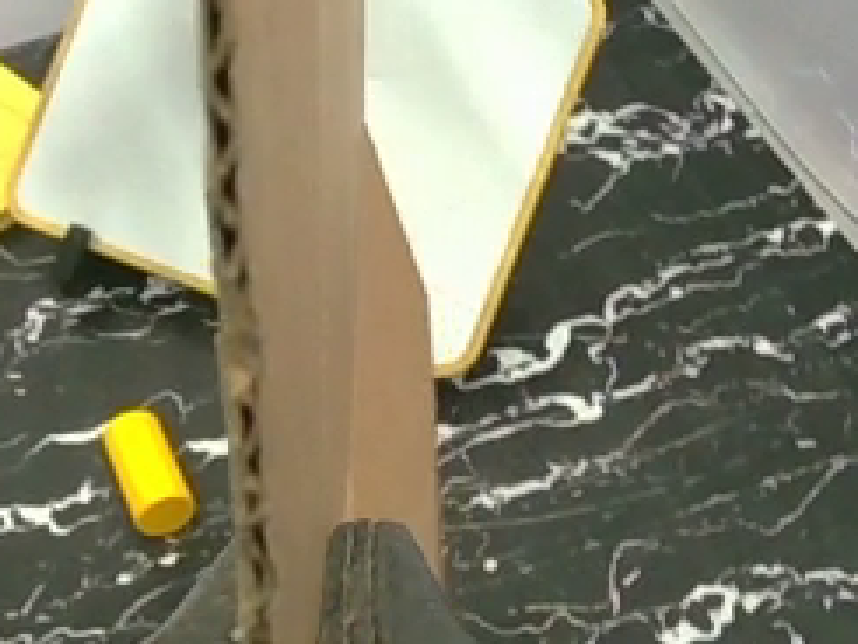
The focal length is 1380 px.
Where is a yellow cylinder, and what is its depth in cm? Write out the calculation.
Pixel: (134, 439)
Edge pixels: (125, 415), (172, 532)
Apparent span = √((172 − 125)² + (532 − 415)²) = 126 px
True span ≈ 6.4 cm
Depth = focal length × true span ÷ apparent span = 1380 × 6.4 ÷ 126 = 70.1 cm
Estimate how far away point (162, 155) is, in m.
0.754
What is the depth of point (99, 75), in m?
0.774
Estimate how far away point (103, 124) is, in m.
0.769
